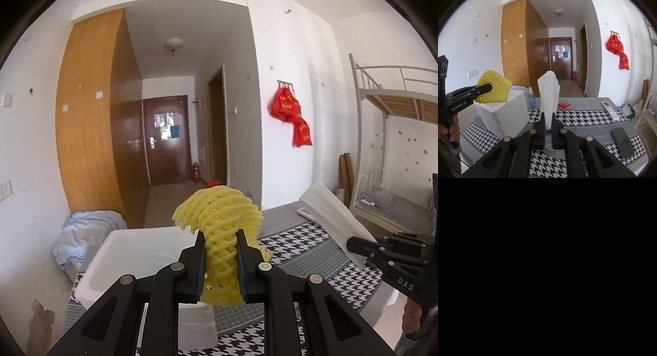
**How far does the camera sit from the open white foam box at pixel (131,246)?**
~0.271 m

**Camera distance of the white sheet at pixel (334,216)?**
~0.162 m

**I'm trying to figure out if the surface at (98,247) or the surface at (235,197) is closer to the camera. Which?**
The surface at (235,197)

